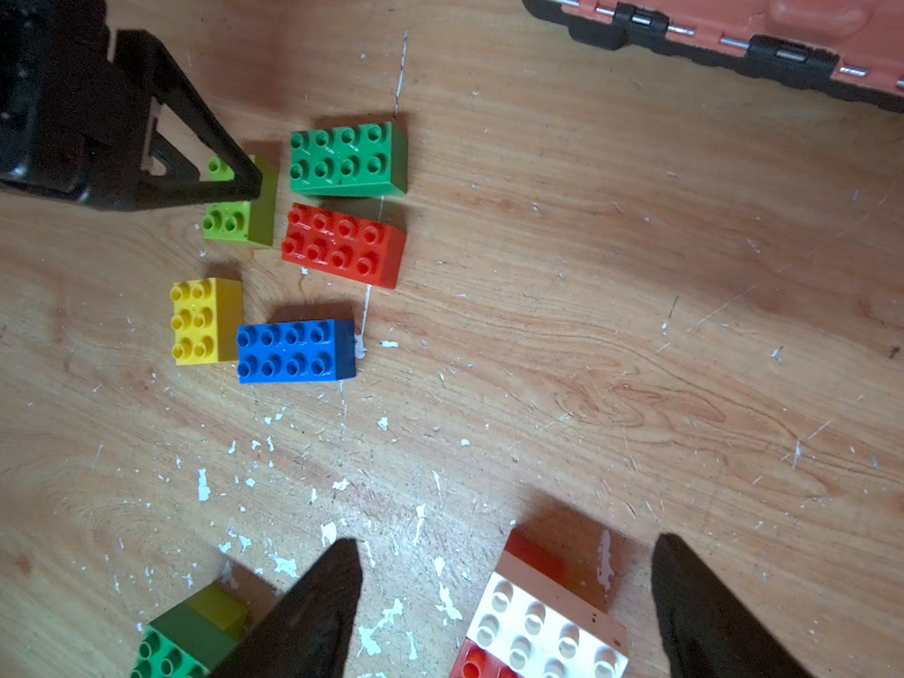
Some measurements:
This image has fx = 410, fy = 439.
Operator: Along the gripper's pointing direction, would the blue brick at (285, 351) lie beyond a 9 centimeters advance?
Robot: yep
Operator: Range to the green brick at (346, 160)? Reply in plain English.
Robot: About 22.3 centimeters from the camera.
Operator: For alignment with the green brick at (346, 160), is a rightward move of the end effector required?
Robot: nope
Operator: What lateral offset do the fingertips have to make up to be aligned with the yellow brick at (205, 301)? Reply in plain English.
Robot: Probably 19.0 centimeters left.
Operator: which way in the cam pic up or down so the jaws face the green brick at (346, 160)
Reply in plain English.
Robot: Shift up.
Operator: Suppose you drive the end effector forward by 12 centimeters. Would you still come up short of the yellow brick at (205, 301)?
Robot: yep
Operator: Relative to my gripper, is the blue brick at (285, 351) on the left or the right? Reply in plain English.
Robot: Pretty sure it's left.
